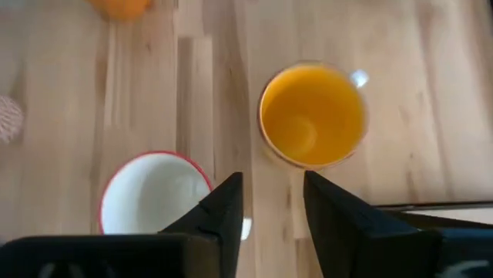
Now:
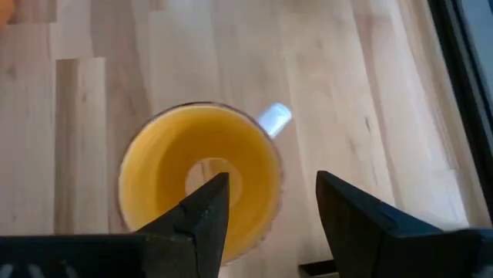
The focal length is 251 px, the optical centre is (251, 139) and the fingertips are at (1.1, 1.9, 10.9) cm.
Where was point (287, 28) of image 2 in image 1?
[356, 19]
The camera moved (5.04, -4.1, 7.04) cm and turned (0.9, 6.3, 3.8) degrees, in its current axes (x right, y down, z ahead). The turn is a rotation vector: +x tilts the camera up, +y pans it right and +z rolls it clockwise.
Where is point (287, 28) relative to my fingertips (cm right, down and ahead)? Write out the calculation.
In image 1: (356, 19)
Lens distortion: small
Corrected for the turn = (356, 19) rotated by (-0.9, -6.3, -3.8) degrees = (317, 23)
Disparity in x = 317 - 287 = 30 px
Pixels from centre = 317 - 251 = 66 px
Depth = (focal length * move right - pixels from centre * move ahead) / disparity = (251 * 5.04 - 66 * 7.04) / 30 = (1265.04 - 464.64) / 30 = 800.4 / 30 = 26.7 cm
Right of the camera = (x - centre x) * depth / focal length = (287 - 251) * 26.7 / 251 = 3.8 cm
Down from the camera = (y - centre y) * depth / focal length = (28 - 139) * 26.7 / 251 = -11.8 cm
Offset = (right, down, depth) - fingertips = (3.8, -11.8, 26.7) - (1.1, 1.9, 10.9) = (2.7, -13.7, 15.8) cm
Would closing now pinch that exact spot? no
